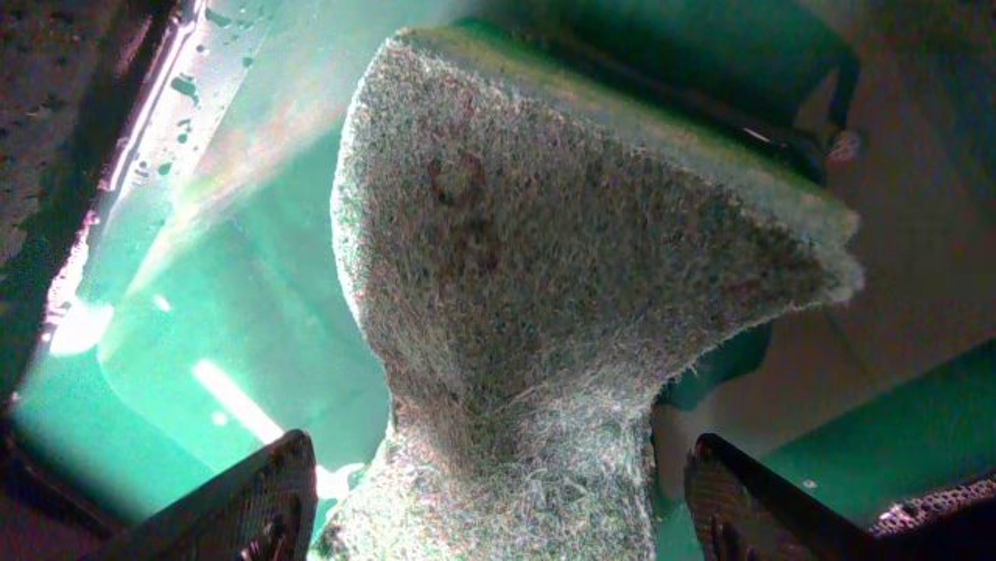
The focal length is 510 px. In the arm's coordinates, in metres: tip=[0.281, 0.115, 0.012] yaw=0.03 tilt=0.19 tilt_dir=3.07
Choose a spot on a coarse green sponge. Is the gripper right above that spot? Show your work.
Coarse green sponge: at (568, 236)
Spot straight below the gripper: (497, 460)
Gap right in the image ≈ 0.010 m
Gap up in the image ≈ 0.050 m
Image right, in the arm's axes = (cos(yaw), sin(yaw)) = (cos(0.03), sin(0.03)) = (1.000, 0.030)
Image up, in the arm's axes = (-sin(yaw), cos(yaw)) = (-0.030, 1.000)
Move = gap right × image right + gap up × image up = 0.010 × (1.000, 0.030) + 0.050 × (-0.030, 1.000) = (0.009, 0.050) m
Target = tip + move = (0.281, 0.115) + (0.009, 0.050) = (0.290, 0.165) m
Length of the move = √(0.009² + 0.050²) = 0.051 m
Lined up (within 0.02 m)? 0.051 ≥ 0.02, so no
